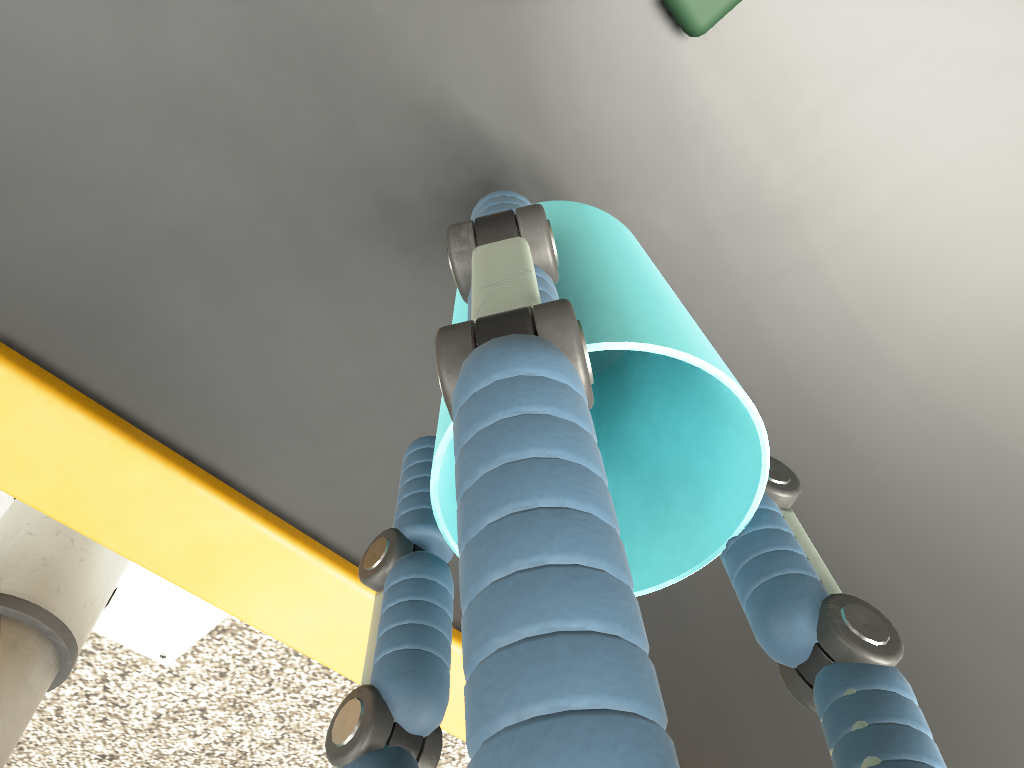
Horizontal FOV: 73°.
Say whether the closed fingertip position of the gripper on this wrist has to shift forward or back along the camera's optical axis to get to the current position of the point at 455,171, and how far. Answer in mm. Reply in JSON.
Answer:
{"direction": "forward", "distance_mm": 63}

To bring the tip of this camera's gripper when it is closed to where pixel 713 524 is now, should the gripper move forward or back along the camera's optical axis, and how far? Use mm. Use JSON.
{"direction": "back", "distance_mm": 26}

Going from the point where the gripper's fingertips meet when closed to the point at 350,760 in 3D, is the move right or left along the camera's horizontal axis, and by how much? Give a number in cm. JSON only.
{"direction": "left", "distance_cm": 3.7}

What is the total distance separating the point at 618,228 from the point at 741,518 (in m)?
0.083

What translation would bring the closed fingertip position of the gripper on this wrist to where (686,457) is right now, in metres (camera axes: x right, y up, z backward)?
(0.034, -0.016, 0.008)

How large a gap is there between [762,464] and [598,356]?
86 mm

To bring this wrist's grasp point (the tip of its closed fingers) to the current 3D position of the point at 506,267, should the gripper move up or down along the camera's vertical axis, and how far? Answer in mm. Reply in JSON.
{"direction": "up", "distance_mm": 20}

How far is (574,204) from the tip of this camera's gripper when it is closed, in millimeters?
55

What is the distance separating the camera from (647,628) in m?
0.371

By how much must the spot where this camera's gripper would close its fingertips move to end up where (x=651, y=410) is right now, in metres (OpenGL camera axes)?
(0.030, -0.005, -0.013)

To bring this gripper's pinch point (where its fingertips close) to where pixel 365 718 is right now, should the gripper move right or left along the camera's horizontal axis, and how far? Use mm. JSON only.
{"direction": "left", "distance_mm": 35}

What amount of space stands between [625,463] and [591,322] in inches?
2.68

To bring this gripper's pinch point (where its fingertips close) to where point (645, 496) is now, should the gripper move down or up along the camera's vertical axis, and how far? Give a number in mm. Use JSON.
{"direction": "down", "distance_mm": 26}

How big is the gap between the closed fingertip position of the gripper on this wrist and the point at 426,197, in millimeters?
103

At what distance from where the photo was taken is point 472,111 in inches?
9.02

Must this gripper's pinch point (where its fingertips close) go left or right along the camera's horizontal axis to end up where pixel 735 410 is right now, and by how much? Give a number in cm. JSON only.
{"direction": "right", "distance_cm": 3.8}

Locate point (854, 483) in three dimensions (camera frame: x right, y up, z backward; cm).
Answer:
(16.0, -4.7, -32.5)

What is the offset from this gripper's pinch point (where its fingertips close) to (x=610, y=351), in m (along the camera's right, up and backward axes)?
(0.022, 0.012, -0.037)

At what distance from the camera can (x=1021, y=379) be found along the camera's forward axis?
29.9 centimetres

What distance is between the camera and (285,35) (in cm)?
21.4
